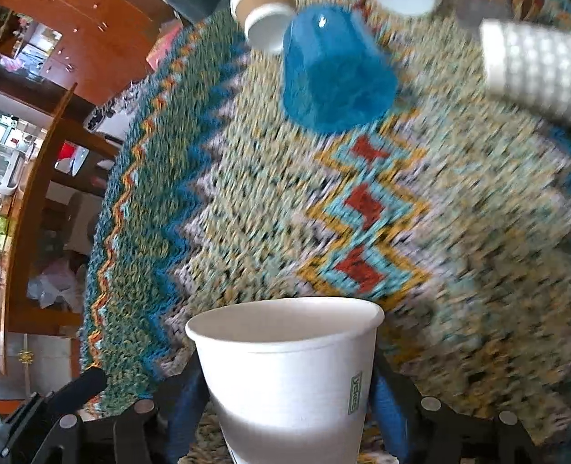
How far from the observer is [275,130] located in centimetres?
20.3

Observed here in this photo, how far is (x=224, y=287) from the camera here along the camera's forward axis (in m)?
0.180

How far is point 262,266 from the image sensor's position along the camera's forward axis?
17.1 centimetres

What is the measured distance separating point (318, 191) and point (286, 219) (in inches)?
1.04

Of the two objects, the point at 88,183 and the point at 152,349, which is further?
the point at 88,183

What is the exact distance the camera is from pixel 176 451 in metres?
0.058

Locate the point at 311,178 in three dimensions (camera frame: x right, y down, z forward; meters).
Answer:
(0.016, -0.034, 0.177)

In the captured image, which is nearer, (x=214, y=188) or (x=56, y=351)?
(x=214, y=188)

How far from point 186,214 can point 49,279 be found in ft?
4.659

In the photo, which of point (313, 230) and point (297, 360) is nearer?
point (297, 360)

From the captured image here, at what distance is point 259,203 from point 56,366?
2200mm

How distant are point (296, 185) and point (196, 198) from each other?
8.9 centimetres

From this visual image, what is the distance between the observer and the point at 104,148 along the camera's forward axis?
106.1cm

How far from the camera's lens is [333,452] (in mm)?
77

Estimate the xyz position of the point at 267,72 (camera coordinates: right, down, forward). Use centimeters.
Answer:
(-1.7, -15.1, 23.4)

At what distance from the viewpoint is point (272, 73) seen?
230 millimetres

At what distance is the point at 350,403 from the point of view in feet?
0.255
